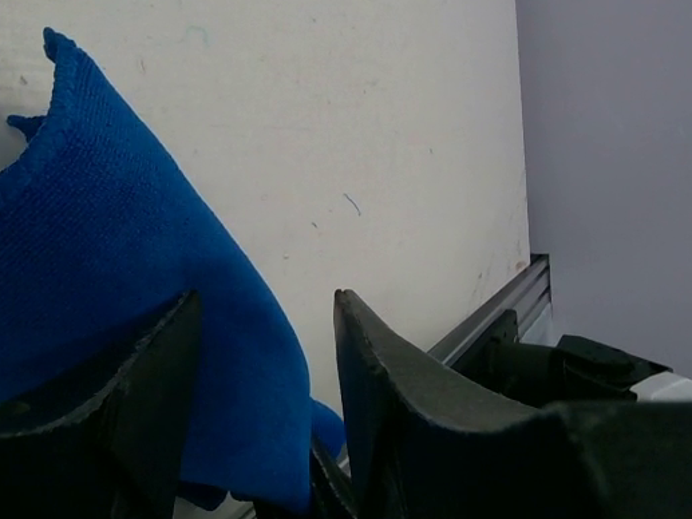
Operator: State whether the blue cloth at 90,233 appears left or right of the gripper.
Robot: Left
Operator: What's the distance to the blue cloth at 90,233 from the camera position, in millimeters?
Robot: Approx. 123 millimeters
